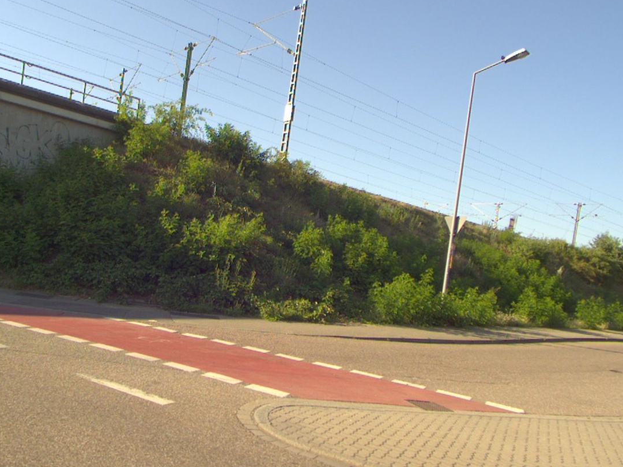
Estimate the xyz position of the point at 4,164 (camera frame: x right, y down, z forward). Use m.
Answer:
(-11.96, -2.66, 21.06)

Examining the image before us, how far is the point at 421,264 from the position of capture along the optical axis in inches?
1037

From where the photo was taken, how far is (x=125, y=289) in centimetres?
1444

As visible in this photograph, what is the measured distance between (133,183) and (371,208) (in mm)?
13602

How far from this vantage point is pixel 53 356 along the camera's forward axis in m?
7.11

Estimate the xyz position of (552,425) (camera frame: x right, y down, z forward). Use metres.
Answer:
(3.17, 2.47, 7.94)

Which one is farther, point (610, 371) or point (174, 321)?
point (610, 371)

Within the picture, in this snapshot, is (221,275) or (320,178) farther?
(320,178)

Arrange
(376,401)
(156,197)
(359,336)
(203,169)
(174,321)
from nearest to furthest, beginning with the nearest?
(376,401) → (174,321) → (359,336) → (156,197) → (203,169)

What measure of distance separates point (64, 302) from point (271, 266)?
7033mm

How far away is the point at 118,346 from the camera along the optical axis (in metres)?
8.51

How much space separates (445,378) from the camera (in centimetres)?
1038

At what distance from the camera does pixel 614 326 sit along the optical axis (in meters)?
35.1

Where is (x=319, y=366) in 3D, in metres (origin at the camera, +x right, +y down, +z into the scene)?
(0.13, 2.17, 9.62)

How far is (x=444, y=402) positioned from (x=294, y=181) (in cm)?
1965

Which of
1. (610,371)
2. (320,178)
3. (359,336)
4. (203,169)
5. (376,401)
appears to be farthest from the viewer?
(320,178)

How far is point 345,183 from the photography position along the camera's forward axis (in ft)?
101

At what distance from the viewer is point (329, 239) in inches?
885

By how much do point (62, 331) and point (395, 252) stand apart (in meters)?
16.4

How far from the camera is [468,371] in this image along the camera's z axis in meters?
11.7

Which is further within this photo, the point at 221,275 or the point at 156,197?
the point at 156,197

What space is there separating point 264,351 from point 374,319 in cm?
822

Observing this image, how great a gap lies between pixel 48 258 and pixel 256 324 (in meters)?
6.58
